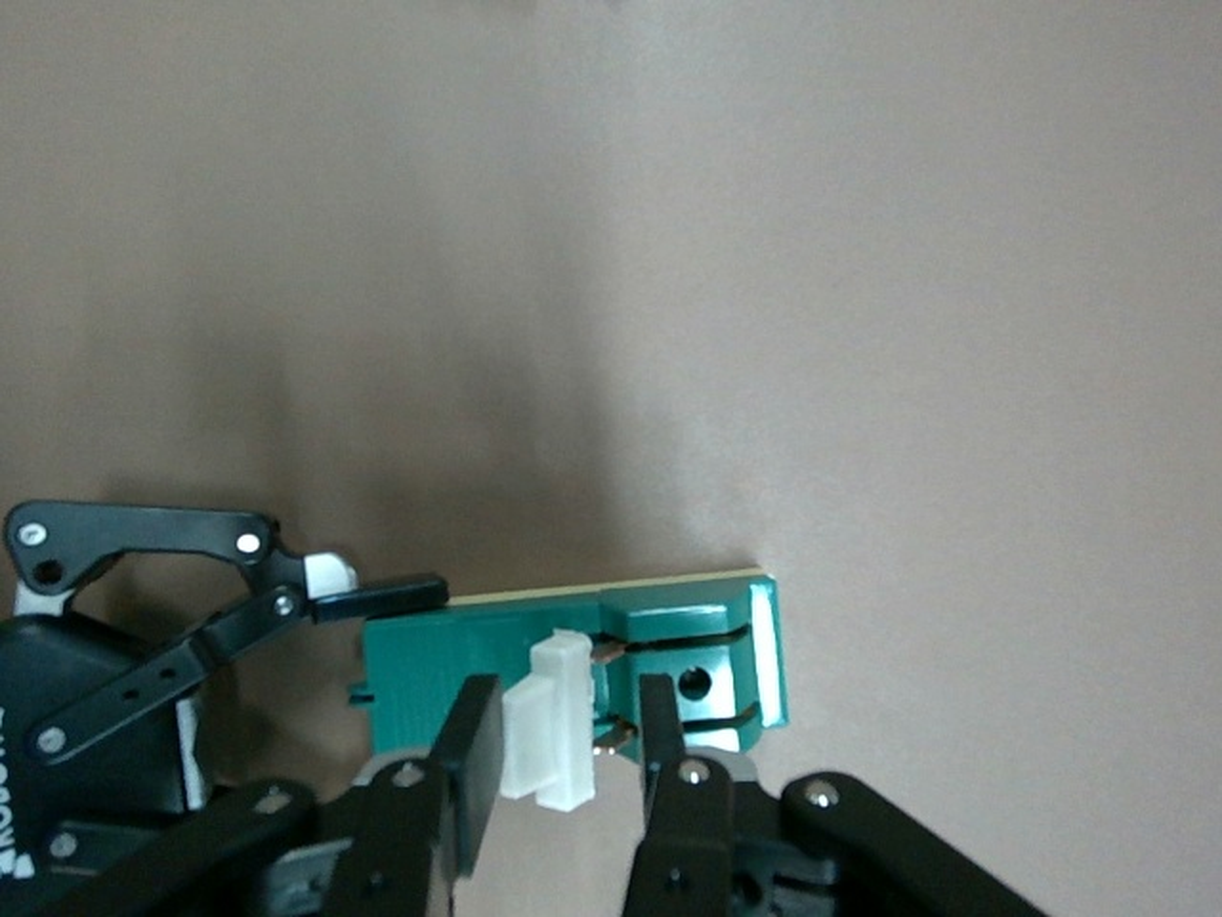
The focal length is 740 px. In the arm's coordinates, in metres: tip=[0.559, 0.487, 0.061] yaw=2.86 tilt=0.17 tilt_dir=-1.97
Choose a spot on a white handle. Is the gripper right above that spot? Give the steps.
White handle: at (545, 736)
Going straight down, the gripper lands at: (568, 725)
Offset right in the image ~ -0.006 m
Offset up in the image ~ -0.002 m
Image right, in the arm's axes = (cos(yaw), sin(yaw)) = (cos(2.86), sin(2.86)) = (-0.961, 0.278)
Image up, in the arm's axes = (-sin(yaw), cos(yaw)) = (-0.278, -0.961)
Move = offset right * image right + offset up * image up = -0.006 * (-0.961, 0.278) + (-0.002) * (-0.278, -0.961) = (0.006, 0.000) m
Target = tip + move = (0.559, 0.487) + (0.006, 0.000) = (0.565, 0.487) m
Length of the move = sqrt(0.006**2 + 0.000**2) = 0.006 m
Lined up (within 0.02 m)? 0.006 < 0.02, so yes
